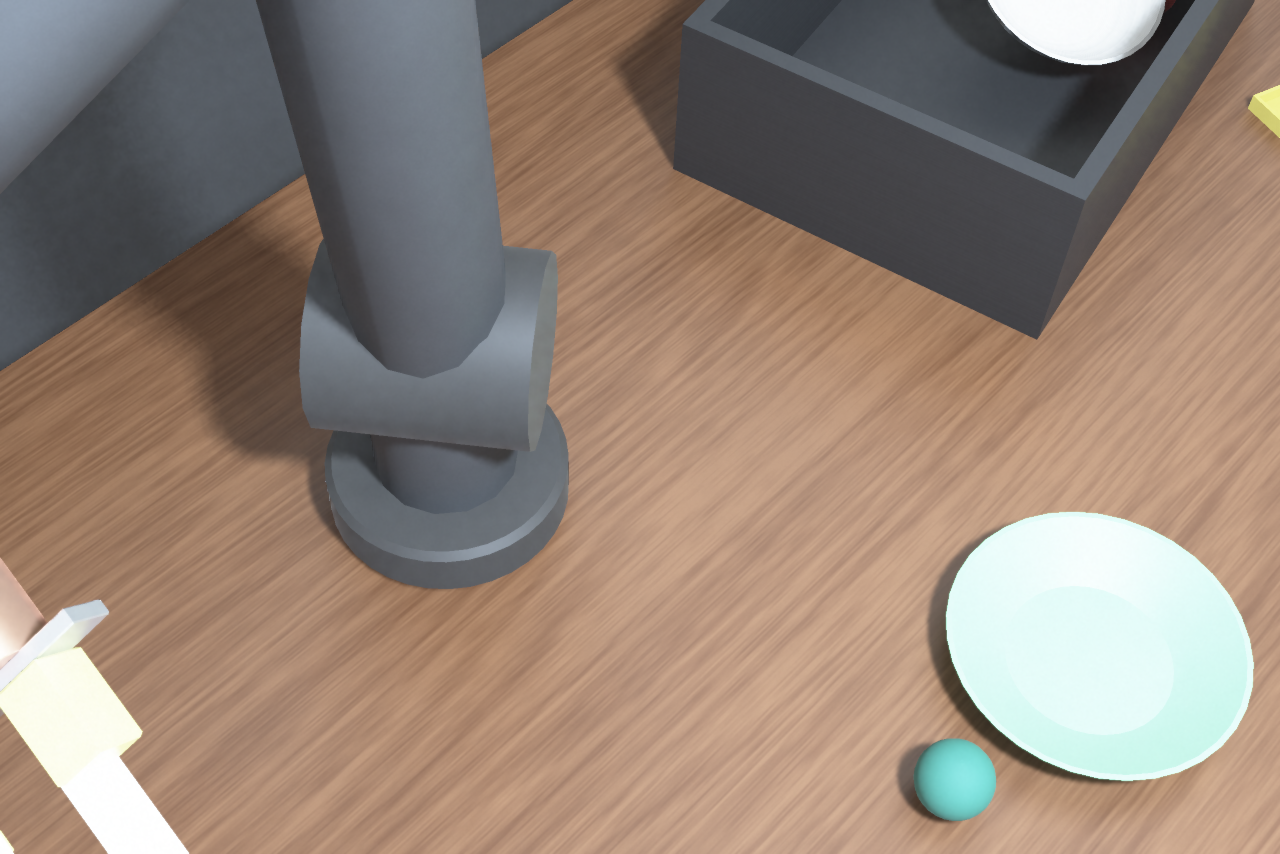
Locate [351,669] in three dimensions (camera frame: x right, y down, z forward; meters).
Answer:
(-0.150, 0.126, 0.867)

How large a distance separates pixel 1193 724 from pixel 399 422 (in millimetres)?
427

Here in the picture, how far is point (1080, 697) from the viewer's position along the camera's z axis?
866 millimetres

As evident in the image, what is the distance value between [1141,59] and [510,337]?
23.82 inches

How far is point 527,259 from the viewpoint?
80.2 cm

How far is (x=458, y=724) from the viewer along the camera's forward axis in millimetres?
850

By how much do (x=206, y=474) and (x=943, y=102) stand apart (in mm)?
549

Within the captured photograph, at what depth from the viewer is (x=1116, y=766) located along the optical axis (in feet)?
2.711

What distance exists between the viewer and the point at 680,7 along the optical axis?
119.0cm

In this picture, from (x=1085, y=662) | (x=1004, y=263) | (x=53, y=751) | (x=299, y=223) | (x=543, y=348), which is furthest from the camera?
(x=299, y=223)

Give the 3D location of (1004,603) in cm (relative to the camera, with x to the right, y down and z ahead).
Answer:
(19.5, 9.4, 89.4)

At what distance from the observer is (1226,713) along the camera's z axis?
84.4 centimetres

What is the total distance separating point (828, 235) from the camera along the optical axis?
3.459ft

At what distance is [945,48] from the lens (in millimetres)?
1168

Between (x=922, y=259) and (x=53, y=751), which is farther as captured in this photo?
(x=922, y=259)

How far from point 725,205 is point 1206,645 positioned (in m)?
0.405

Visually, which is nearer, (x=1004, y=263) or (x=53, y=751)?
(x=53, y=751)
